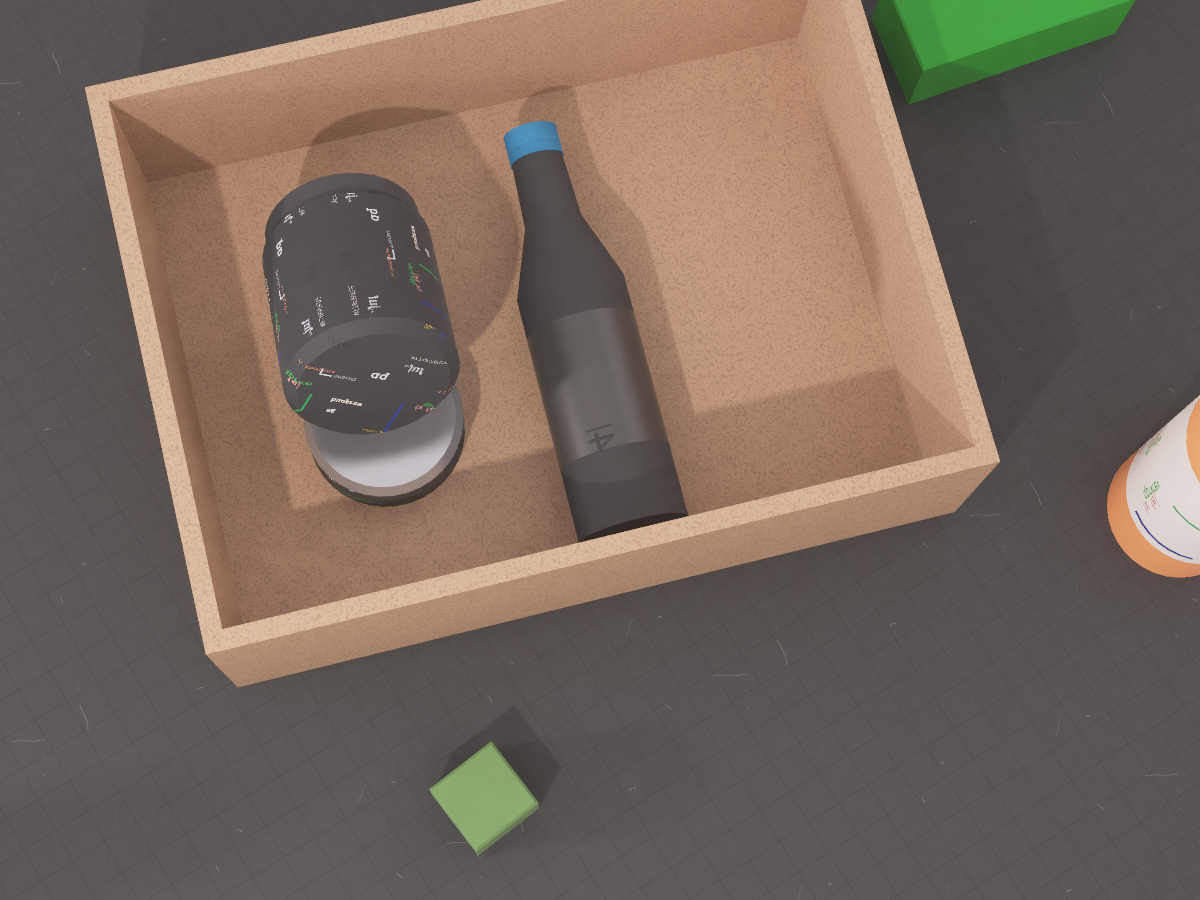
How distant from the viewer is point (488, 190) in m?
1.240

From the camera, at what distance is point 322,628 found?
3.501ft

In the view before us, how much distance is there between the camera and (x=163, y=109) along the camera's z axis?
114.8 cm

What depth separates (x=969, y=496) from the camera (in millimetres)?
1210

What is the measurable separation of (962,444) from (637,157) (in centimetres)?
26.5

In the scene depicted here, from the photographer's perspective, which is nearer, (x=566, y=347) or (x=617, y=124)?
(x=566, y=347)

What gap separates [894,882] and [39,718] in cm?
46.0

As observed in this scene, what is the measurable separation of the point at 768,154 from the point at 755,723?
323 mm

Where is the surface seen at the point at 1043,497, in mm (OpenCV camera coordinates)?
(244, 26, 1211)

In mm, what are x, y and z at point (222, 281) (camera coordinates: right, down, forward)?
(-210, -94, 1223)

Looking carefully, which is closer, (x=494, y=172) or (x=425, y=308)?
(x=425, y=308)

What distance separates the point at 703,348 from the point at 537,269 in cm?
11.0

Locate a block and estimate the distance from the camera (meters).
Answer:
(484, 798), 1.123 meters

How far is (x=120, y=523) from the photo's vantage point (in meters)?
1.192

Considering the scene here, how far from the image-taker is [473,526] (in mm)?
1194

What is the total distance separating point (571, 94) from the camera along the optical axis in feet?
4.119

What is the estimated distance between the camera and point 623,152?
1248 mm

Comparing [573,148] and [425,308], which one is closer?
[425,308]
